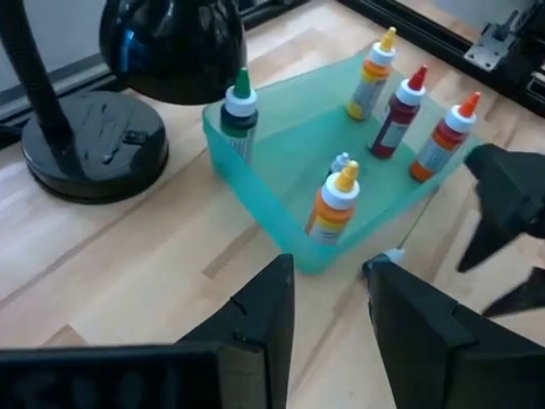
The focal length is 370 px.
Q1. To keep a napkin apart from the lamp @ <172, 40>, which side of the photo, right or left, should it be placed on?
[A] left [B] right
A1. B

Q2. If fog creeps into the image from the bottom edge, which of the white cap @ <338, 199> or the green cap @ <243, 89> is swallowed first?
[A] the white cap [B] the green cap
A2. A

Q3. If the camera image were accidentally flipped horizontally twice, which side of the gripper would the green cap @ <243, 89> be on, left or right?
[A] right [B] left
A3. B

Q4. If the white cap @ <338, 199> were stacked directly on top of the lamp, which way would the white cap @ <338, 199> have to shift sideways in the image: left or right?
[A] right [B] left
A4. B

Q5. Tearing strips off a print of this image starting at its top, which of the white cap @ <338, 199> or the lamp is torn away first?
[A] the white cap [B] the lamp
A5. B

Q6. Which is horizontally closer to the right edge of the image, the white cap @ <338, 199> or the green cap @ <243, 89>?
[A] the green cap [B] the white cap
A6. B

